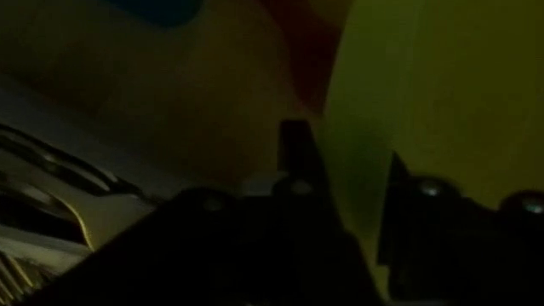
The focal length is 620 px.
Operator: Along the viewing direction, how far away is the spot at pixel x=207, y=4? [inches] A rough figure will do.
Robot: Looks like 8 in.
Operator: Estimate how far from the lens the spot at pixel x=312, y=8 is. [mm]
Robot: Approximately 220 mm.
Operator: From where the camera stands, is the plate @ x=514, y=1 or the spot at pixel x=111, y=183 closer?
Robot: The spot at pixel x=111, y=183.
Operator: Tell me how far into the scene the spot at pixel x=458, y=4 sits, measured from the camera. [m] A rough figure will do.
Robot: Somewhere near 0.23 m.
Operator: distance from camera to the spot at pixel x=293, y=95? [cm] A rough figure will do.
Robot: Around 24 cm.
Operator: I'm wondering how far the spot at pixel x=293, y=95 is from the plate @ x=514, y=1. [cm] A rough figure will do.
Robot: ~9 cm
